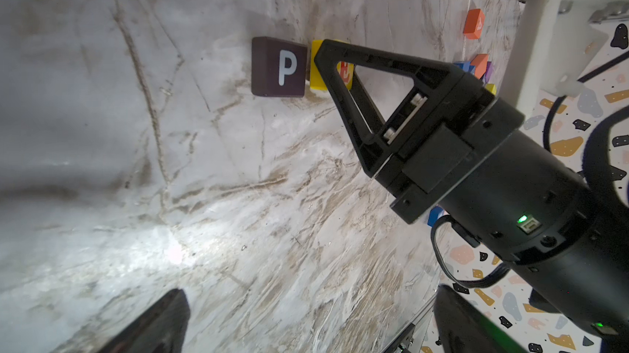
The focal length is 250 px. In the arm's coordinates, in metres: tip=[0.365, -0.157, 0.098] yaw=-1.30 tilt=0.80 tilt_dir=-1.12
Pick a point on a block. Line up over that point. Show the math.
Block: at (279, 58)
Where the gripper would land: (213, 214)
Offset right in the image ≈ 0.041 m
Offset up in the image ≈ 0.083 m
Image right, in the arm's axes = (cos(yaw), sin(yaw)) = (cos(-1.30), sin(-1.30)) = (0.267, -0.964)
Image up, in the arm's axes = (-sin(yaw), cos(yaw)) = (0.964, 0.267)
Move = offset right × image right + offset up × image up = 0.041 × (0.267, -0.964) + 0.083 × (0.964, 0.267) = (0.091, -0.017) m
Goal = tip + move = (0.365, -0.157) + (0.091, -0.017) = (0.456, -0.174) m
Distance to move = √(0.091² + (-0.017)²) = 0.093 m
Lined up already (within 0.02 m)? 0.093 ≥ 0.02, so no
